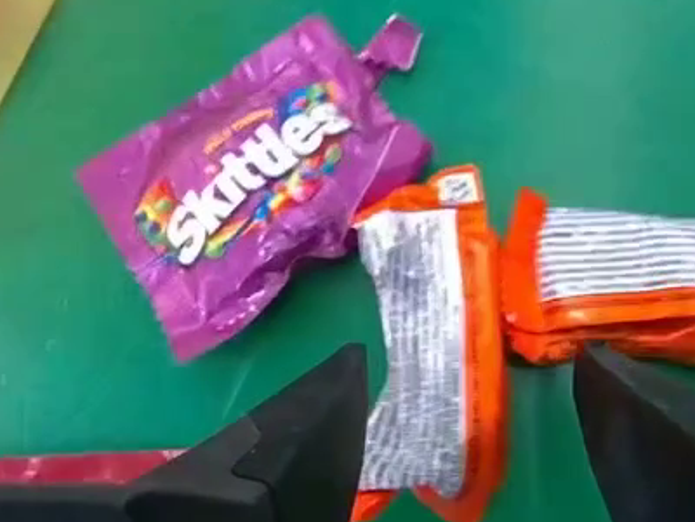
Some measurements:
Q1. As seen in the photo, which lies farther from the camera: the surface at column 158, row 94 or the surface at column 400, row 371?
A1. surface at column 158, row 94

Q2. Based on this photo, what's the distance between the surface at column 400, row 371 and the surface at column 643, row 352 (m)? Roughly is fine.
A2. 0.05

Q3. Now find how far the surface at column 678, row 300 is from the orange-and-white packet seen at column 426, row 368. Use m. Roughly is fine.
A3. 0.05

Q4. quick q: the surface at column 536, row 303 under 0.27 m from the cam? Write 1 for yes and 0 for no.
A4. 1

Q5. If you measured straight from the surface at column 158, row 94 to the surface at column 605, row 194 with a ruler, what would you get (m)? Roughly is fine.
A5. 0.13

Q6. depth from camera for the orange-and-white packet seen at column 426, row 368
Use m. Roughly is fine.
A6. 0.12

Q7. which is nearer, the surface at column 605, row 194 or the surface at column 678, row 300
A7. surface at column 678, row 300

